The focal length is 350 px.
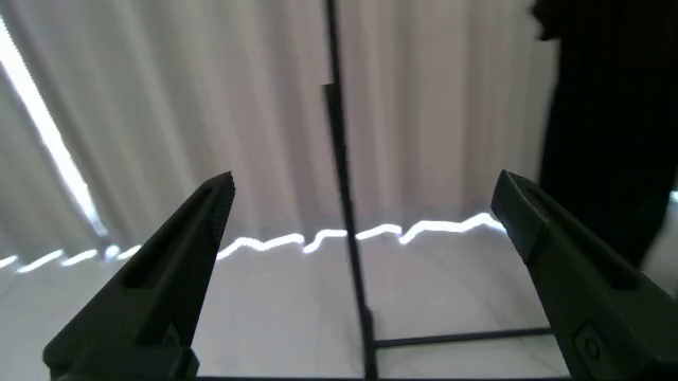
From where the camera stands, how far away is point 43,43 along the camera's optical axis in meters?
1.122

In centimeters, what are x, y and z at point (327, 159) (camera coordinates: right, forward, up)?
(-3.3, 136.1, 12.7)

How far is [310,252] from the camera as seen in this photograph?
135.4 cm

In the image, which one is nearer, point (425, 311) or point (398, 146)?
point (425, 311)

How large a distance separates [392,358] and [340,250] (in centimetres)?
50.1

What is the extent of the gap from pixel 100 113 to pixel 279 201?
0.729m

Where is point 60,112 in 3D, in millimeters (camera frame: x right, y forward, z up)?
(-991, 1225, 285)

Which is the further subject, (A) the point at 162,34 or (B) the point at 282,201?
(B) the point at 282,201

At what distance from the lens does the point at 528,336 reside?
36.30 inches

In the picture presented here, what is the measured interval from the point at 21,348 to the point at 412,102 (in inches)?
60.74

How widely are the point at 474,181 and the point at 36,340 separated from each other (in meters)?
1.676

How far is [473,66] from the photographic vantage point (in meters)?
1.182

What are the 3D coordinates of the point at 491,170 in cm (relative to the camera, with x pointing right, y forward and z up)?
(62.7, 139.2, 8.4)

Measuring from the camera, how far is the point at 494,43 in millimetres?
1145

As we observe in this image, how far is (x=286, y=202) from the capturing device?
1.457 meters

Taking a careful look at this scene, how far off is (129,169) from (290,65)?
0.756 meters

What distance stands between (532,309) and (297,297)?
72.3cm

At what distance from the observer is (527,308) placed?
1.006 m

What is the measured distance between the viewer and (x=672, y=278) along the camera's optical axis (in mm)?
1013

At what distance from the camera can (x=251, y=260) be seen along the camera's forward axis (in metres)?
1.353
